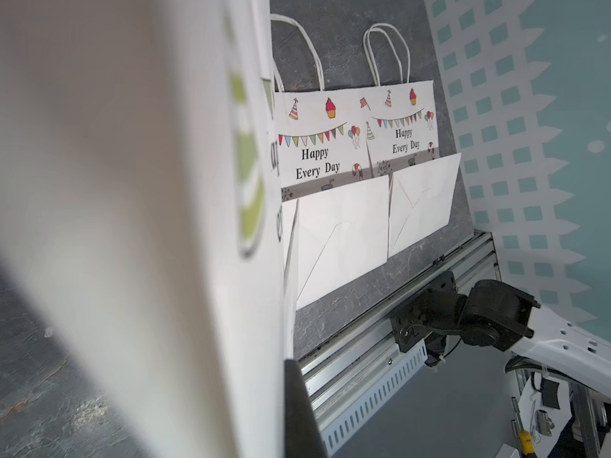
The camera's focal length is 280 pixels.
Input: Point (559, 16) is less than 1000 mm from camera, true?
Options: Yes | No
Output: Yes
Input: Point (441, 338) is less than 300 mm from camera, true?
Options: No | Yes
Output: No
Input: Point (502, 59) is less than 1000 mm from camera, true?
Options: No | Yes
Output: Yes
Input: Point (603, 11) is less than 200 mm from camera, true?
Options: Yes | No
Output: No
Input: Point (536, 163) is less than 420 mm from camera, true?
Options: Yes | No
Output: No
